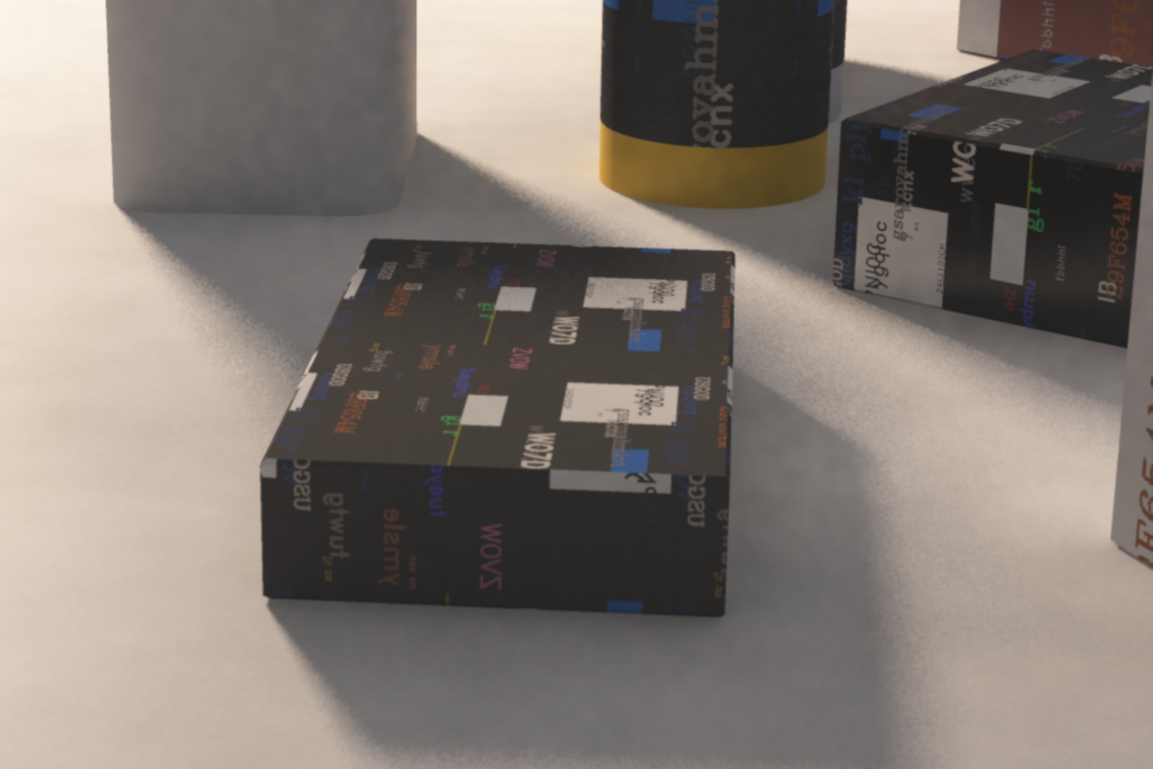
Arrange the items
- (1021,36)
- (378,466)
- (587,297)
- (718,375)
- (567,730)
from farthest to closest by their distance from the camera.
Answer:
(1021,36)
(587,297)
(718,375)
(378,466)
(567,730)

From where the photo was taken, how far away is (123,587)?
1.389 ft

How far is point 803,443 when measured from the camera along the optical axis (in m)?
0.491

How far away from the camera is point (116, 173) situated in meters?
0.632

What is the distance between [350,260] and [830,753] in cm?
25.1

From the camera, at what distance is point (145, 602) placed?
418mm

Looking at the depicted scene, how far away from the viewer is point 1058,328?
553 millimetres

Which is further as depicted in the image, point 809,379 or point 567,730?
point 809,379

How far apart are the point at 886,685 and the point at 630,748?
44mm

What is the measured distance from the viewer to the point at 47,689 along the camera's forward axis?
389 millimetres

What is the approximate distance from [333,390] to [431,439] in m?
0.029

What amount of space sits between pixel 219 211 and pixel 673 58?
11.3cm

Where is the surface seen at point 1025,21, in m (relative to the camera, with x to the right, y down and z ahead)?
(0.133, -0.108, 0.796)

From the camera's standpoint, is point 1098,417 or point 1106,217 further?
point 1106,217

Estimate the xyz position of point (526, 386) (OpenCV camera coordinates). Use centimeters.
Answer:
(-0.8, 0.0, 44.6)

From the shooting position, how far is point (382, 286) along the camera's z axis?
49.8 centimetres

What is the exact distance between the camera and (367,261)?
0.513 meters
